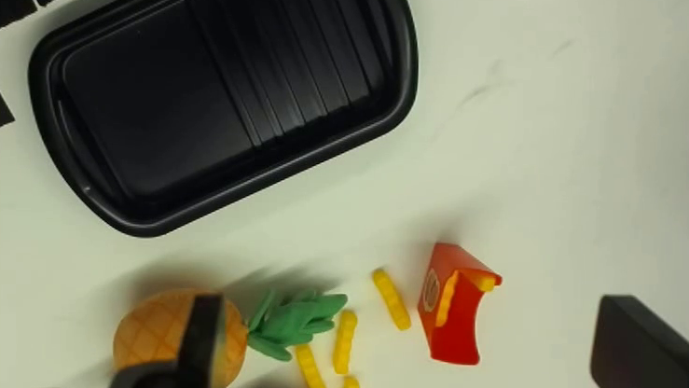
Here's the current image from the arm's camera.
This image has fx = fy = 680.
1. Can you tell how far point (509, 191) is from the camera?
54.6 cm
2. what is distance of point (8, 20) to the camera
44.7 cm
3. What is the direct line distance between point (116, 172) and the black tray at (223, 74)?
10.4 cm
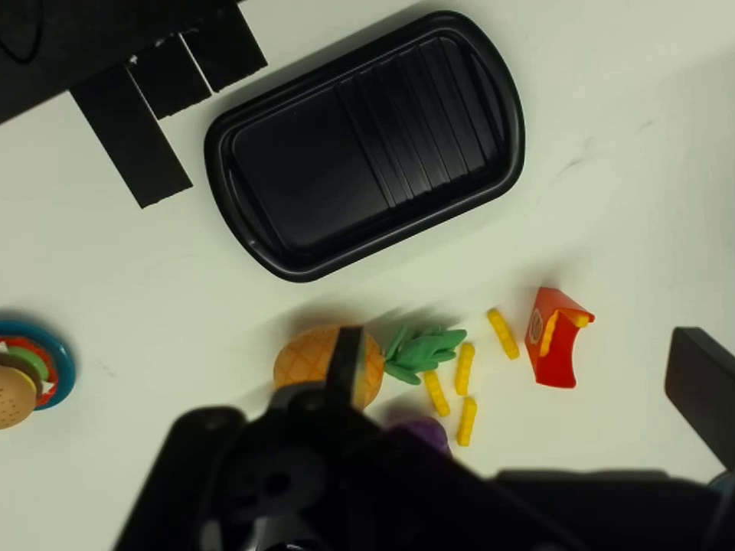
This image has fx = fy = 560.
4. Can you tell how far the cross-hatched orange pineapple at (307, 359) is from the camera?
48.2 cm
5. what is distance of the glossy black tray at (309, 180) to the camera
48.3 cm
6. What is the direct line distance between the cross-hatched orange pineapple at (307, 359) and the scoop-rimmed red carton at (561, 347)?
22.7 cm
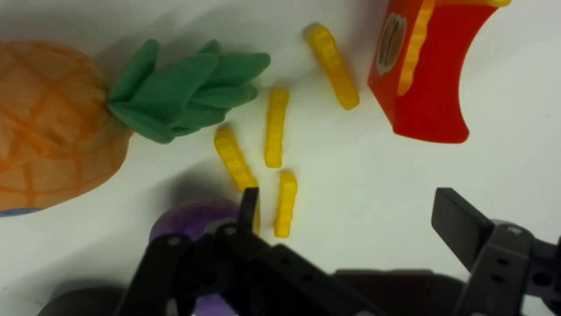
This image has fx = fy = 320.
7. Can you tell how far point (144, 163) is from the camera?
21.8 cm
8. what is distance of the red chip bag at (431, 75) to the camera
15.6 cm
9. What is the direct line distance between point (215, 147) and the red chip bag at (431, 75)?
13.1 cm
